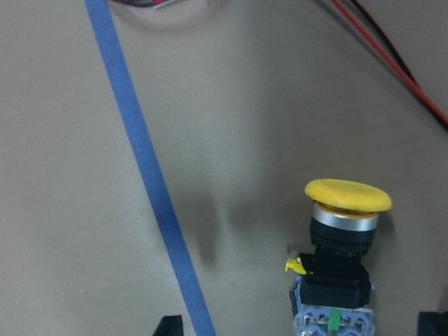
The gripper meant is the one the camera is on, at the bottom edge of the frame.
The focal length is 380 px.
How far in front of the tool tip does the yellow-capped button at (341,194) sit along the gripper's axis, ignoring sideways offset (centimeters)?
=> Along the tool axis, the yellow-capped button at (341,194) sits beyond the tool tip by 1.0 cm.
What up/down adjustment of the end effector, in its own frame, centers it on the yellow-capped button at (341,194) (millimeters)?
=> The gripper's vertical error to the yellow-capped button at (341,194), expressed in its own frame, is 53 mm up.
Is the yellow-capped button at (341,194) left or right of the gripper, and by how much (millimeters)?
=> The left/right displacement of the yellow-capped button at (341,194) relative to the tool tip is 19 mm right.
